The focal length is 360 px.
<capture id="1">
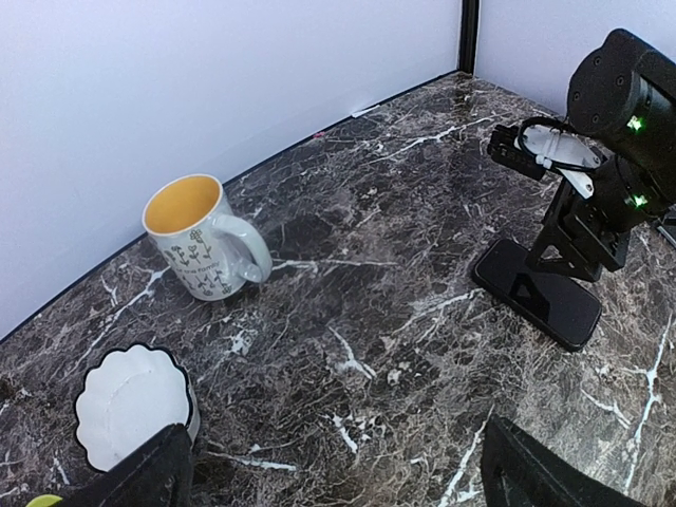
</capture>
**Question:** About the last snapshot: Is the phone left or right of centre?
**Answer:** Right.

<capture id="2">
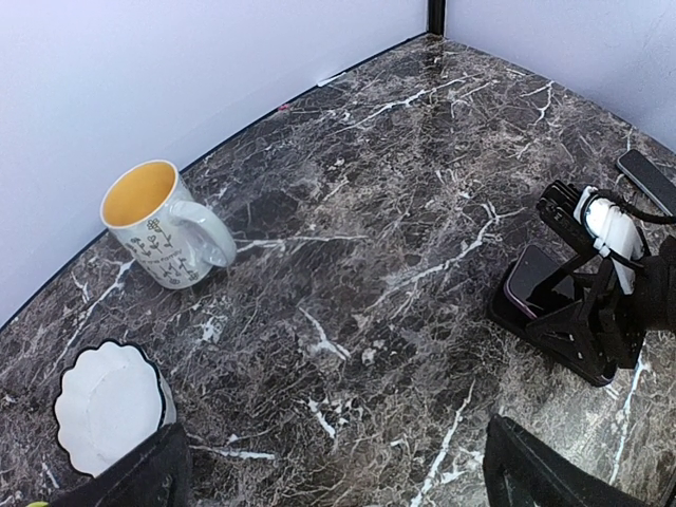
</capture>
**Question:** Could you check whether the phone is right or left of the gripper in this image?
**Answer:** Right.

